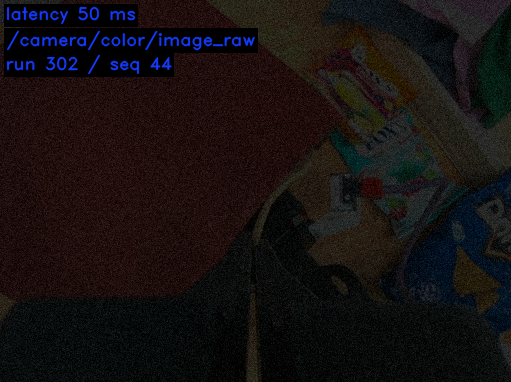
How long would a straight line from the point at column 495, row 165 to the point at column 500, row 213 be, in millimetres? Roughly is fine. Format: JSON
{"value_mm": 67}
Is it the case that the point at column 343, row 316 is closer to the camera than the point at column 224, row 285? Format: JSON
{"value": true}
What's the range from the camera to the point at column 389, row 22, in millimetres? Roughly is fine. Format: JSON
{"value_mm": 480}
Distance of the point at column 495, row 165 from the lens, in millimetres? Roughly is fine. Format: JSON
{"value_mm": 471}
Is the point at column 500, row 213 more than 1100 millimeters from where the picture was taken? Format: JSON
{"value": false}
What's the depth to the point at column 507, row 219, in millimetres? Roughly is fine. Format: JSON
{"value_mm": 465}
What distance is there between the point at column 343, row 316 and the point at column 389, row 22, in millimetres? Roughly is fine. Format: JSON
{"value_mm": 542}
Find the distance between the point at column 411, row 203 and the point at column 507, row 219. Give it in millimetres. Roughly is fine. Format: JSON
{"value_mm": 141}
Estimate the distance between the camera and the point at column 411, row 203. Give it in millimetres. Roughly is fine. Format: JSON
{"value_mm": 455}
